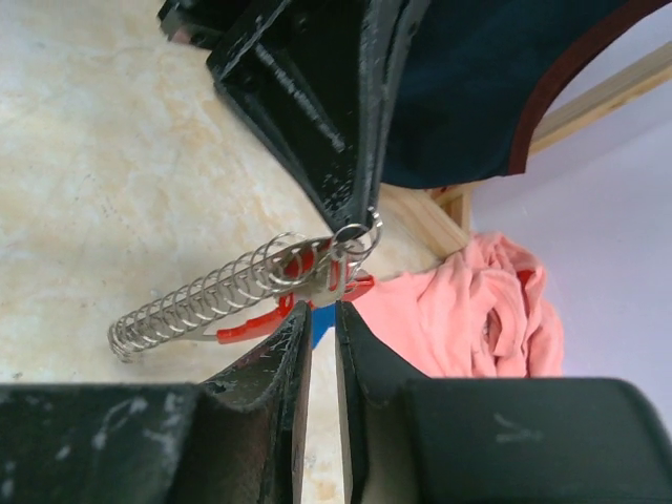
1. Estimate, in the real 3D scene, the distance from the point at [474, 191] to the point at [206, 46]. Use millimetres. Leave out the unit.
627
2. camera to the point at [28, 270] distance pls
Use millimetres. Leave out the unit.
242
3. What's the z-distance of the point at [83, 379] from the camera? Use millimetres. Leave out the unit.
238
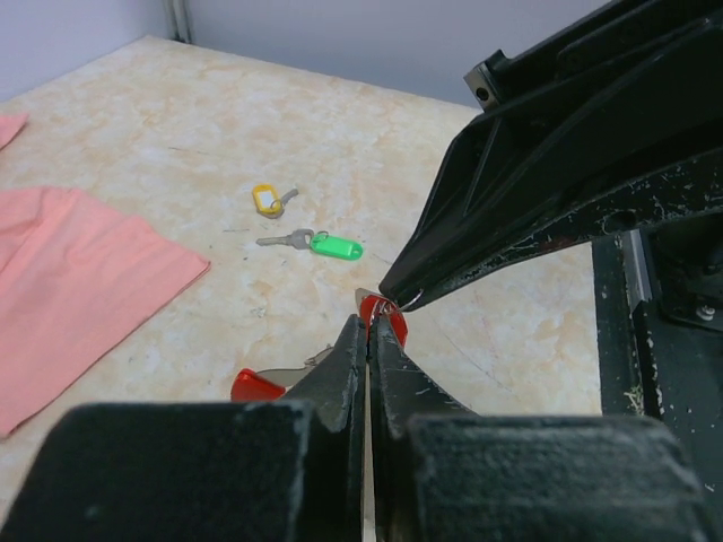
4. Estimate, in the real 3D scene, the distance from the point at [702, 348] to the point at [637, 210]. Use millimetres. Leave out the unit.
309
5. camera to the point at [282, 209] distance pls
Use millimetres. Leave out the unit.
434
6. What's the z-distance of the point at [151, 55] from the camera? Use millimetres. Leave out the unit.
662
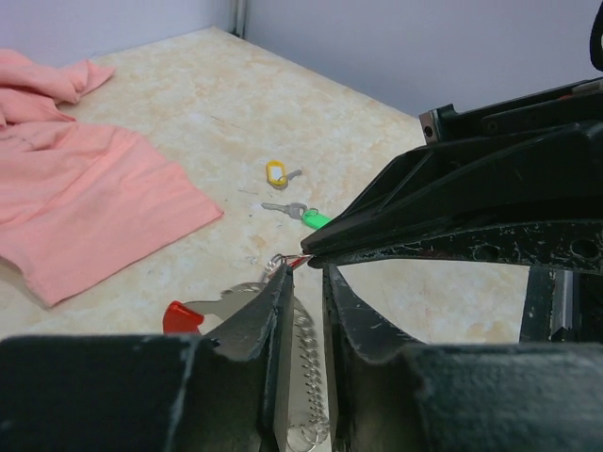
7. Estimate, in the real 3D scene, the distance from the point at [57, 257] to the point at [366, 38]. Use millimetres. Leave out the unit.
634
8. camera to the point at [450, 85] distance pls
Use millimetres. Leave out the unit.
665
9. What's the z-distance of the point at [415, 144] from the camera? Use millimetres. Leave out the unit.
595
